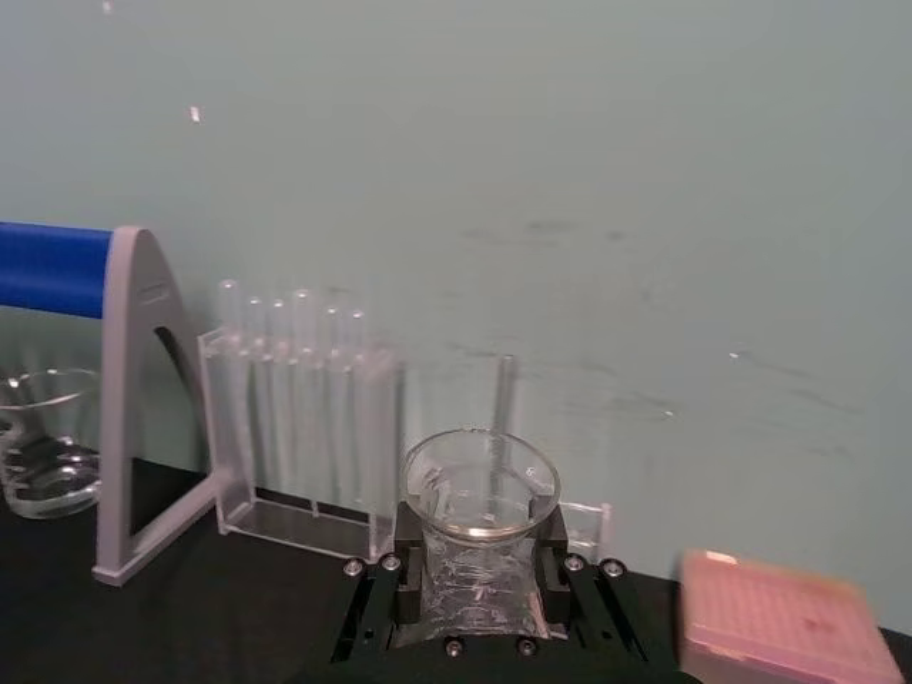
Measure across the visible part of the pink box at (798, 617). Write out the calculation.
Actual span ≈ 12.3 cm
Opposite edges: (681, 617), (872, 617)
Span in the image = 872 − 681 = 191 px
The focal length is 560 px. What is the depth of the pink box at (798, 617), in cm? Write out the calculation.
Distance = focal length × actual span ÷ span in the image = 560 × 12.3 ÷ 191 = 36.1 cm
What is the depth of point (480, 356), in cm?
45.5
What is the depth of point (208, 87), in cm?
45.5
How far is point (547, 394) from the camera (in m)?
0.448
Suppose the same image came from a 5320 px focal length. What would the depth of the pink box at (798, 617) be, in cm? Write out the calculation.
Distance = focal length × actual span ÷ span in the image = 5320 × 12.3 ÷ 191 = 342.6 cm
